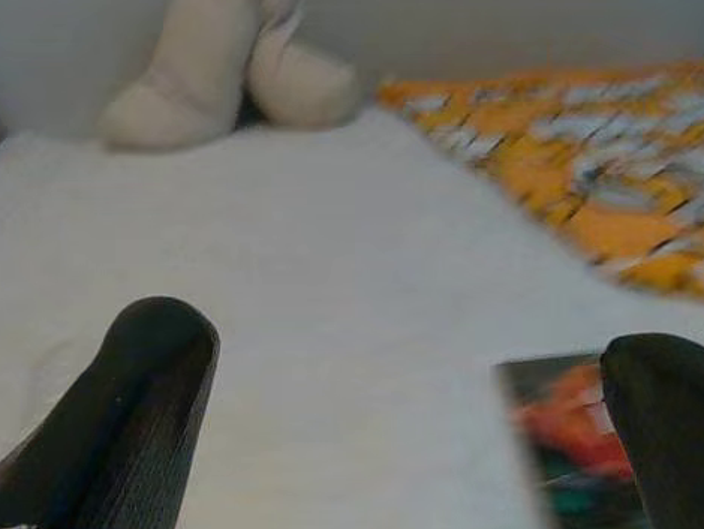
1. Does the book at [595, 490] lie farther from the camera than point [168, 99]? Answer in JSON.
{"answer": false}
2. camera to point [516, 98] distance pls
In inches, please. Answer in JSON.
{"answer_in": 47.3}
3. How far is point [306, 255] from me, looking through this camera, in inches? Answer in JSON.
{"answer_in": 26.1}
4. Distance from point [357, 388] to the book at [595, 490], in inches? Answer in JSON.
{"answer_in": 7.0}
5. distance from camera to point [472, 301], in inches? Answer in JSON.
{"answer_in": 21.7}
6. From this vantage point, how far off is point [357, 388], in inches? Answer in JSON.
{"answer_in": 17.7}
7. Camera distance of point [324, 369], in inches? Answer in JSON.
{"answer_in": 18.7}
8. What's the z-distance of point [309, 465] from the camera, in inches? Answer in JSON.
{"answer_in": 15.1}
